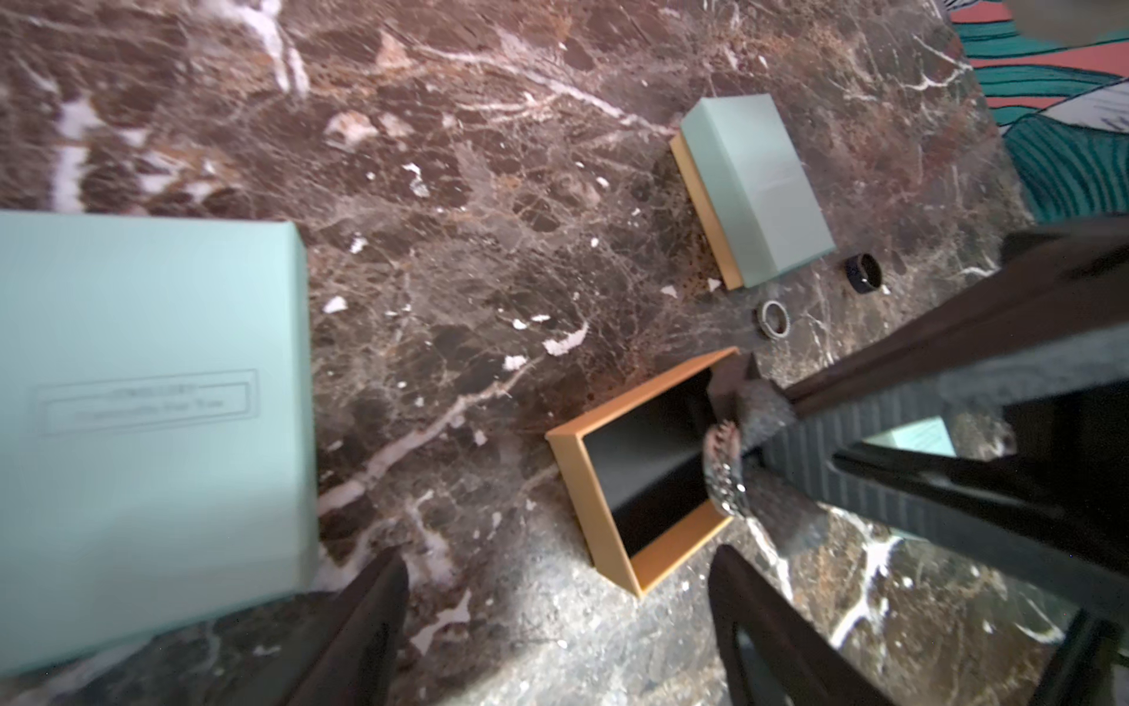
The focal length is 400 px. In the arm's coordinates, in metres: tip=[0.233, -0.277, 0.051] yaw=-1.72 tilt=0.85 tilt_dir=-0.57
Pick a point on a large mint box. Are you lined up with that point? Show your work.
Large mint box: pixel (159, 520)
Where the gripper would land if lowered vertically: (504, 541)
Gap right in the image: about -0.079 m
Gap up in the image: about 0.012 m
Image right, in the arm's axes = (cos(yaw), sin(yaw)) = (cos(-1.72), sin(-1.72)) = (-0.149, -0.989)
Image up, in the arm's axes = (-sin(yaw), cos(yaw)) = (0.989, -0.149)
Move = gap right * image right + gap up * image up = -0.079 * (-0.149, -0.989) + 0.012 * (0.989, -0.149) = (0.024, 0.076) m
Target = tip + move = (0.233, -0.277) + (0.024, 0.076) = (0.257, -0.201) m
Length of the move = sqrt(0.024^2 + 0.076^2) = 0.080 m
Lined up (within 0.02 m)? 0.080 >= 0.02, so no
